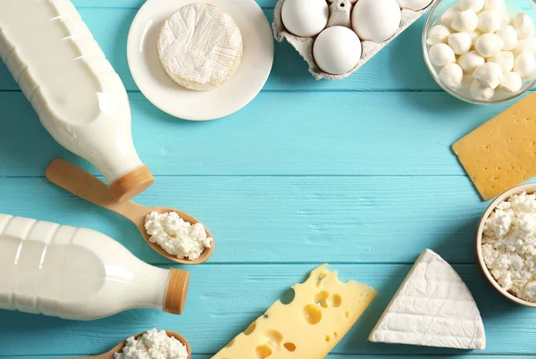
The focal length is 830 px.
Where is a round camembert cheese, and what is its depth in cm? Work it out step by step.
Location: (200, 46)
Opposite edges: (186, 5), (213, 87)
Size in the image = sqrt((213 - 186)^2 + (87 - 5)^2) = 86 px
Physical size: about 8.2 cm
Distance from the camera = focal length * physical size / size in the image = 830 * 8.2 / 86 = 79.1 cm
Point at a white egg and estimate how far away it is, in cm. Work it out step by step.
Location: (337, 50)
Opposite edges: (321, 68), (353, 31)
Size in the image = sqrt((353 - 321)^2 + (68 - 31)^2) = 49 px
Physical size: about 4.4 cm
Distance from the camera = focal length * physical size / size in the image = 830 * 4.4 / 49 = 74.5 cm
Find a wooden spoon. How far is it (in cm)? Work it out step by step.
Location: (107, 201)
Opposite edges: (48, 165), (209, 256)
Size in the image = sqrt((209 - 48)^2 + (256 - 165)^2) = 185 px
Physical size: about 17.3 cm
Distance from the camera = focal length * physical size / size in the image = 830 * 17.3 / 185 = 77.6 cm
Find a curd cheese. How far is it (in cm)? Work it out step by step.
Location: (177, 235)
Opposite edges: (145, 220), (209, 247)
Size in the image = sqrt((209 - 145)^2 + (247 - 220)^2) = 69 px
Physical size: about 6.5 cm
Distance from the camera = focal length * physical size / size in the image = 830 * 6.5 / 69 = 78.2 cm
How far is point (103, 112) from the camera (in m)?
0.72
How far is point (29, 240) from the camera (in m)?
0.72
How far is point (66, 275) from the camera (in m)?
0.71
